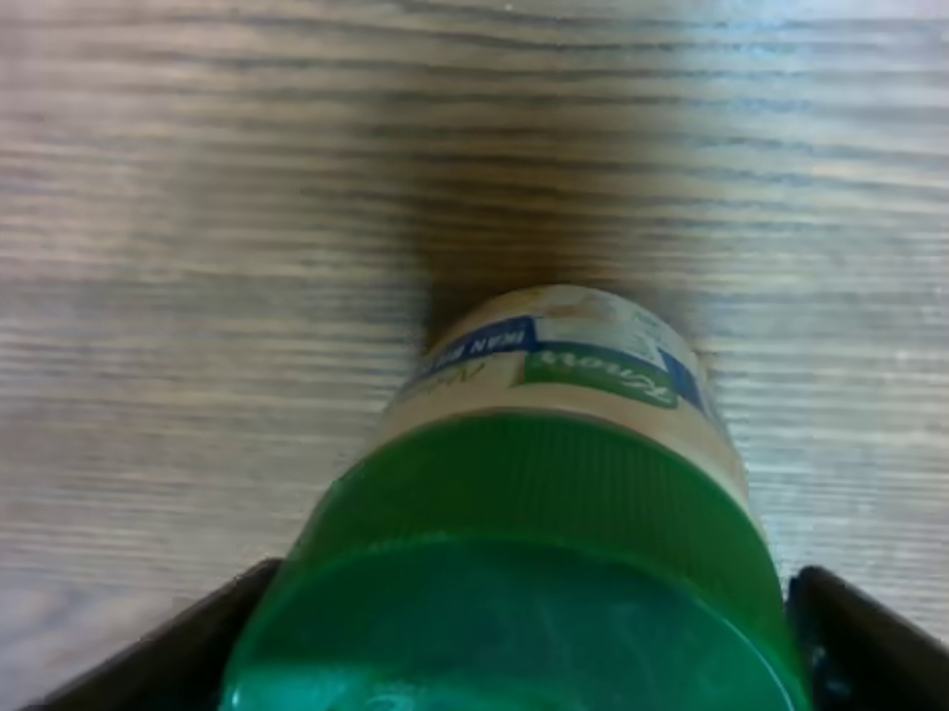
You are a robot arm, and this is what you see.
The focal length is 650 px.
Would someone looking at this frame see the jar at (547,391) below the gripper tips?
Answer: no
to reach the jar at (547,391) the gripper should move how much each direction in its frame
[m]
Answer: left: 0.000 meters, then up: 0.032 meters, then forward: 0.004 meters
